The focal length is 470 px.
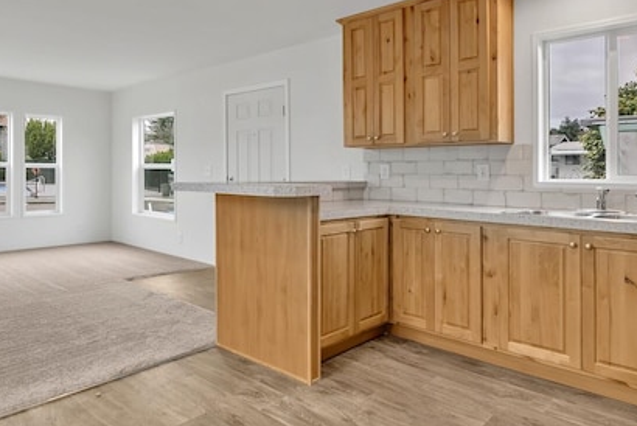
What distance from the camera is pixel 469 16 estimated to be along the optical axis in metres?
3.41

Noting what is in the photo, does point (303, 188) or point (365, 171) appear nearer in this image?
point (303, 188)

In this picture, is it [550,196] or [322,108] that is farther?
[322,108]

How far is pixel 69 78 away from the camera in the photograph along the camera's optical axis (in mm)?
6320

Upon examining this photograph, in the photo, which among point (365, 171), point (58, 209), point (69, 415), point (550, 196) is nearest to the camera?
point (69, 415)

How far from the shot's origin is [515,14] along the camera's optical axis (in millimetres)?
3550

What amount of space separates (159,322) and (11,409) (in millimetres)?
1428

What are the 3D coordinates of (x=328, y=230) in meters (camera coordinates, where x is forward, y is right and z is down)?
(2.99, 0.05, 0.11)

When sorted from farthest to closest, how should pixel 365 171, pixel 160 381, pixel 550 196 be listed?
pixel 365 171 → pixel 550 196 → pixel 160 381

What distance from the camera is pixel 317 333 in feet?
9.11

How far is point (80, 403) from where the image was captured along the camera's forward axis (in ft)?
7.75

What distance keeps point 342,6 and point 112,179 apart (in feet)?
17.6

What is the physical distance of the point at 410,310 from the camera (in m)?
3.46

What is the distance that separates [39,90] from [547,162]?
22.1 feet

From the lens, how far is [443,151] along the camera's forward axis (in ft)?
12.8

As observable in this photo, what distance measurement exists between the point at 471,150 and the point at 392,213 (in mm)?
858

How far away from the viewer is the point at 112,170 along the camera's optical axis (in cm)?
756

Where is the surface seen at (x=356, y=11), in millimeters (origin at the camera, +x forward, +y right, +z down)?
(3944, 303, -1691)

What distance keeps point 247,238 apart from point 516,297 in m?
1.65

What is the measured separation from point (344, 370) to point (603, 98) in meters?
2.48

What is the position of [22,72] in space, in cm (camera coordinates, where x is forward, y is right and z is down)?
(584, -402, -191)

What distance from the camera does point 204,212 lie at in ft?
19.7

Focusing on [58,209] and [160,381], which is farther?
[58,209]
